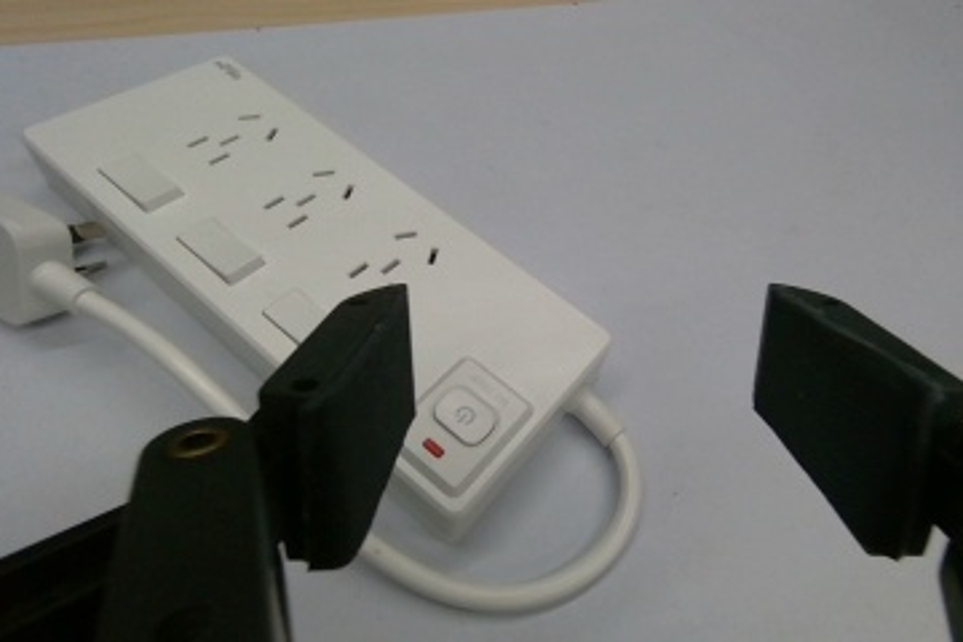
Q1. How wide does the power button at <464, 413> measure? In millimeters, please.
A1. 18 mm

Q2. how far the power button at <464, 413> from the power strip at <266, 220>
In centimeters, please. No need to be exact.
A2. 10 cm

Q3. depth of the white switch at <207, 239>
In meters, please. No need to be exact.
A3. 0.20 m

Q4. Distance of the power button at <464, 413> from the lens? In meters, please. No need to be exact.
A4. 0.18 m

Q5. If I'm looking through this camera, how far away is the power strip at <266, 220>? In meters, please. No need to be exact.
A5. 0.21 m

